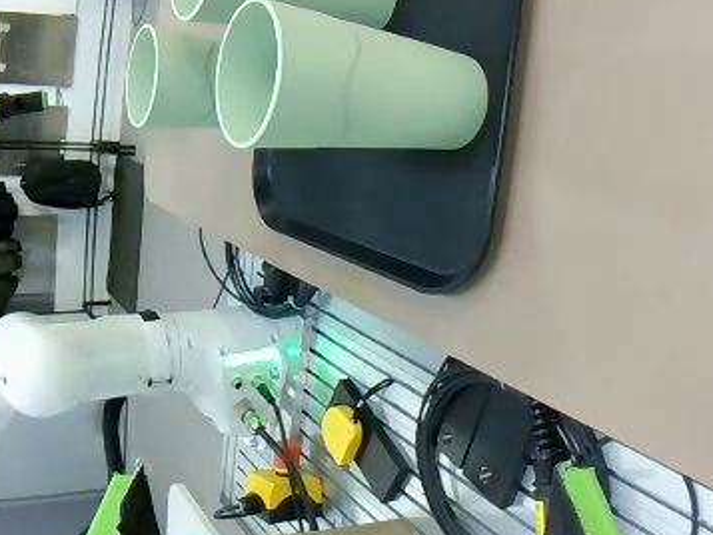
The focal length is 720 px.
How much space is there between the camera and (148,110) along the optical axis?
549 mm

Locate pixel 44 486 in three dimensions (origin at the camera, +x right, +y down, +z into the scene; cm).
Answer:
(-191.3, 133.9, 401.7)

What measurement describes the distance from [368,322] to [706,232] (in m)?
0.525

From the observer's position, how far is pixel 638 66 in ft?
1.203

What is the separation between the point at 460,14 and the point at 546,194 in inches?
5.84

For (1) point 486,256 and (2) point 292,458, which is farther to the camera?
(2) point 292,458

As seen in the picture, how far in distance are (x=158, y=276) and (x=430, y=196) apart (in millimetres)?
3295

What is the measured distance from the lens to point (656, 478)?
0.514 meters

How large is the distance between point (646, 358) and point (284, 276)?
25.04 inches

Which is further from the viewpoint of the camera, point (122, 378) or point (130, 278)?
point (130, 278)

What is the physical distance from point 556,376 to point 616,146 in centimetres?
14.0

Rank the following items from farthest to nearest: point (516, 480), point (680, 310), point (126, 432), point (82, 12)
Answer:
point (126, 432), point (82, 12), point (516, 480), point (680, 310)

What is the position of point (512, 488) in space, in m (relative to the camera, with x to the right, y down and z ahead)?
(0.143, 0.200, 0.626)

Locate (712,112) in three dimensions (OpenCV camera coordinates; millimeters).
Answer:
(180, -79, 330)

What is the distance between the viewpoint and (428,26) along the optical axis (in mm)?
508

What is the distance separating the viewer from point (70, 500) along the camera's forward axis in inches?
168.68

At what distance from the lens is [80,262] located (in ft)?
14.094

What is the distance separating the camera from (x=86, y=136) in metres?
4.038

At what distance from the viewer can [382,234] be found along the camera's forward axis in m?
0.564

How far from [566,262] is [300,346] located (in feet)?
1.916

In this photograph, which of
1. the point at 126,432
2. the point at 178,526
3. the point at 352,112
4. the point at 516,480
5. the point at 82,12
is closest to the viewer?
the point at 352,112

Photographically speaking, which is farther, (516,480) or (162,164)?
(162,164)

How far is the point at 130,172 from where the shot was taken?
400.9 cm
